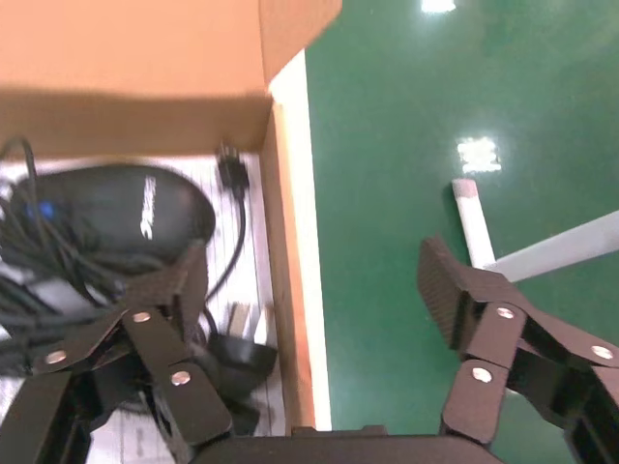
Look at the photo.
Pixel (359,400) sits 32.4 inches from the camera.
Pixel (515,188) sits 40.6 inches from the camera.
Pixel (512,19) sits 45.6 inches from the camera.
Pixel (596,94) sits 46.0 inches from the camera.
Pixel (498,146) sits 41.5 inches from the camera.
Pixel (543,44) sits 45.7 inches from the camera.
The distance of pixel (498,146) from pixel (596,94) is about 14.5 inches.
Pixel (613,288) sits 39.7 inches from the camera.
